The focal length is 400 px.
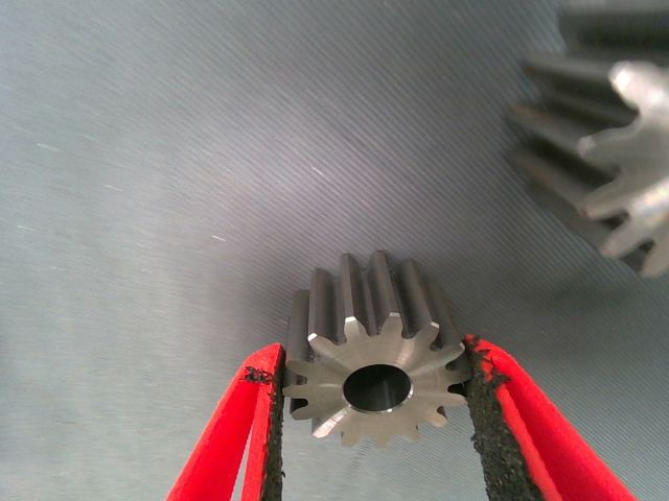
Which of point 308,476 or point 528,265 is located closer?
point 528,265

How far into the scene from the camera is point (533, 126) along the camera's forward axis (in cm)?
7.7

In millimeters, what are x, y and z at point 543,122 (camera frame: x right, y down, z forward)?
(38, -23, 75)

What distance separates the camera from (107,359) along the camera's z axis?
0.113 metres

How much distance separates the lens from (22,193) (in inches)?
3.46

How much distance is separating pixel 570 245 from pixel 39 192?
0.129 m

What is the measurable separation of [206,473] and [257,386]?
1.9 centimetres

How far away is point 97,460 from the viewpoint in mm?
135

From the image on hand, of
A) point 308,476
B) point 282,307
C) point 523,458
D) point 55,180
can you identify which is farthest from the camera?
point 308,476

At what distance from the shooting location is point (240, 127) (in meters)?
0.085

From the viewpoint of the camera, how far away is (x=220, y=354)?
4.52 inches

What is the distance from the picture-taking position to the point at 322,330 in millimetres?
81

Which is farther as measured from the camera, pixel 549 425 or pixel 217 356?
pixel 217 356

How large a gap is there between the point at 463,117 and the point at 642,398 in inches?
4.70

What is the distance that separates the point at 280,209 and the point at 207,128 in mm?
24

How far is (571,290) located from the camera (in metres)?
0.112

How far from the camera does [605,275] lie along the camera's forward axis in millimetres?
110

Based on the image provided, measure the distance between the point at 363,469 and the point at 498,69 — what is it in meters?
0.140

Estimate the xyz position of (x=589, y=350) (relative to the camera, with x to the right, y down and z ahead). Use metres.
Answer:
(0.076, 0.033, 0.122)

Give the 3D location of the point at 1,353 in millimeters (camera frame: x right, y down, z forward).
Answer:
(-94, 30, 110)

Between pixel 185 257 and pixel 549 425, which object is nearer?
pixel 549 425

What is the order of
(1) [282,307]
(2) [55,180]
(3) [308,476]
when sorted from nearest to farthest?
1. (2) [55,180]
2. (1) [282,307]
3. (3) [308,476]

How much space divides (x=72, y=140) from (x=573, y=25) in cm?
10.3
